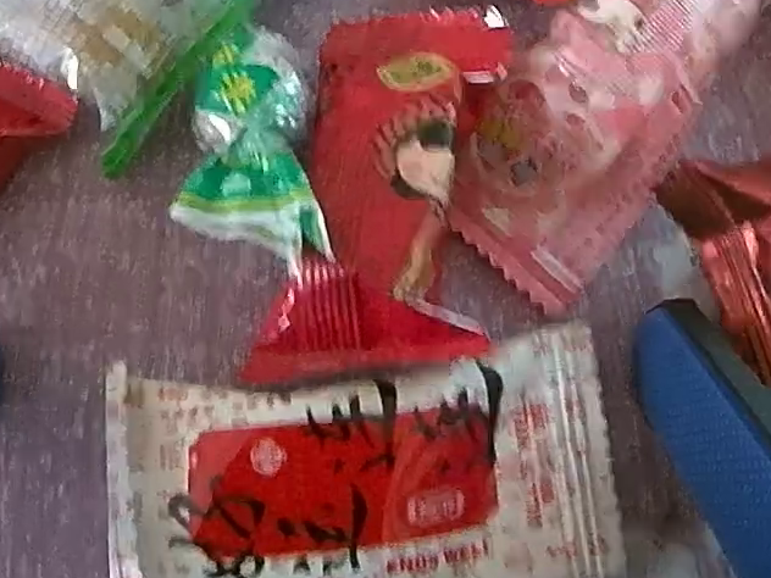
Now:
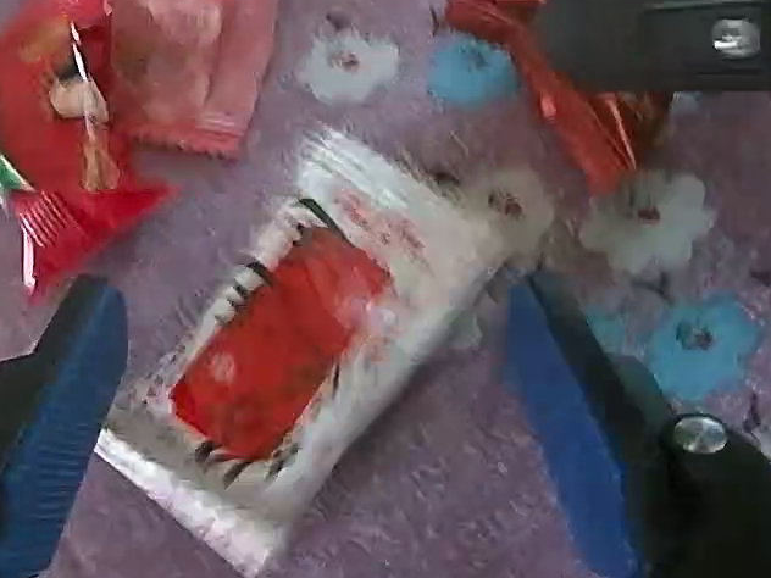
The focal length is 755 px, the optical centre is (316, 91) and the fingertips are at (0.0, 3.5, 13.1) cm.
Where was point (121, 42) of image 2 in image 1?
[497, 117]
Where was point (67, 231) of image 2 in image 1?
[341, 321]
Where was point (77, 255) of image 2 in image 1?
[333, 350]
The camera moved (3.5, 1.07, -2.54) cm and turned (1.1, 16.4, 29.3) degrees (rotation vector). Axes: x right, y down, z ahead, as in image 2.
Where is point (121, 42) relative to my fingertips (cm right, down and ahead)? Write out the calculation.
In image 1: (497, 117)
Lens distortion: small
With the camera's turn undone = (497, 117) rotated by (-1.1, -16.4, -29.3) degrees = (280, 94)
Disparity in x = 280 - 121 = 159 px
Pixels from centre = 280 - 316 = -36 px
Depth = (focal length * move right - pixels from centre * move ahead) / disparity = (755 * 3.5 - (-36) * (-2.54)) / 159 = (2642.5 - 91.44) / 159 = 2551.06 / 159 = 16.0 cm
Right of the camera = (x - centre x) * depth / focal length = (121 - 316) * 16.0 / 755 = -4.1 cm
Down from the camera = (y - centre y) * depth / focal length = (42 - 91) * 16.0 / 755 = -1.0 cm
From the fingertips = (right, down, depth) - fingertips = (-4.1, -1.0, 16.0) - (0.0, 3.5, 13.1) = (-4.1, -4.5, 2.9) cm
Between the fingers? no
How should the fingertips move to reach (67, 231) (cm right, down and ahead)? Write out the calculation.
In image 1: (341, 321)
Lens distortion: too large to triangulate
Depth ≈ 12.5 cm
Right of the camera ≈ -4.3 cm
Down from the camera ≈ 2.4 cm
From the fingertips = (right, down, depth) - fingertips = (-4.3, 2.4, 12.5) - (0.0, 3.5, 13.1) = (-4.3, -1.1, -0.6) cm
Between the fingers? maybe
